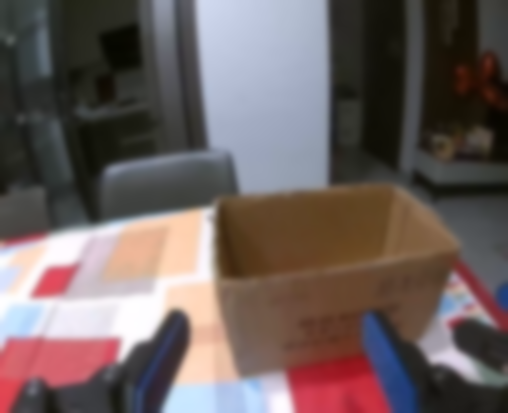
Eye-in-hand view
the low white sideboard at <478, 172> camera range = 193.6 cm.
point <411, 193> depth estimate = 224.2 cm.
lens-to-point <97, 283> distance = 45.6 cm.
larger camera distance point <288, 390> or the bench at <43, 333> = The bench at <43, 333>.
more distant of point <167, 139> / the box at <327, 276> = Point <167, 139>.
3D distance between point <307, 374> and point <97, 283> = 38.7 cm.
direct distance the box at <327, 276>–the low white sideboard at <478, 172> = 255.3 cm.
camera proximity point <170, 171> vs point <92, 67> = Point <170, 171>.
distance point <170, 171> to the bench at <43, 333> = 48.3 cm.
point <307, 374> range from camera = 28.2 cm.
